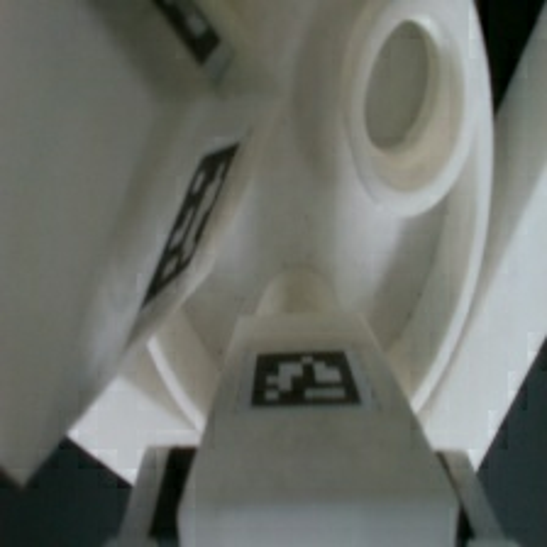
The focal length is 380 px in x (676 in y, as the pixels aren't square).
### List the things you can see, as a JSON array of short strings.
["rounded white part", "raised white ring", "pale gripper finger or tool", "black-and-white patterned markers", "pale surface on the left", "dark background"]

### The spot at pixel (416, 62) from the point at (404, 98), distance (centimeters)? Answer in JSON.
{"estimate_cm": 0.7}

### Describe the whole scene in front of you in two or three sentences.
A pale gripper finger or tool carrying a black-and-white square-patterned marker reaches up from the bottom of the view toward a rounded white part with a raised ring on it. Another pale surface with dark patterned markers fills the left side. The background is dark in places, and the picture is rather blurry.

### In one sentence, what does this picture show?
It shows a blurry close-up of a rounded white part with a raised ring, with pale pieces bearing black-and-white patterned markers in front of it and to the left.

### So how far is the spot at pixel (308, 223) from the spot at pixel (240, 174) (centimeters)? Answer in JSON.
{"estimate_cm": 3.9}

### Is the point at (404, 98) more in the foreground than the spot at pixel (240, 174)? Answer in JSON.
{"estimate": false}

### I want to know how far the round white seat disc at (452, 233) is from the camera. Report lengths in centimeters. Answer in JSON.
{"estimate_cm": 11.7}

